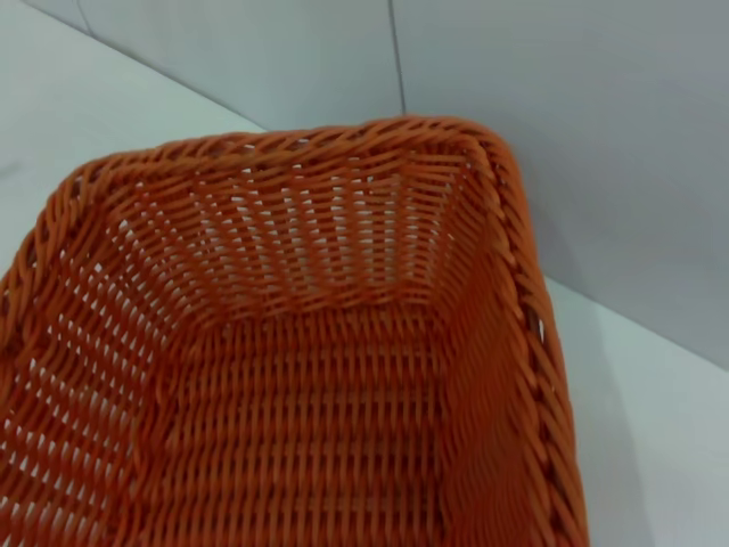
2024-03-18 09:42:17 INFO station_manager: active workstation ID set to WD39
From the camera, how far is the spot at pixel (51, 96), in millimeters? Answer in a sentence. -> The depth is 596 mm.
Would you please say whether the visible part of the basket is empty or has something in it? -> The visible part of the basket is empty.
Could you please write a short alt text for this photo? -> A reddish-orange woven basket sits on a white surface beside a pale grey wall, seen from above.
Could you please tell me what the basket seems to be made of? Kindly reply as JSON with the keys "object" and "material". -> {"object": "basket", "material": "woven wicker or wicker-like plastic strands"}
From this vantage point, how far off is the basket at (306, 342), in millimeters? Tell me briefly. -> 378 mm from the camera.
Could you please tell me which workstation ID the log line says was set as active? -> The active workstation ID was set to WD39.
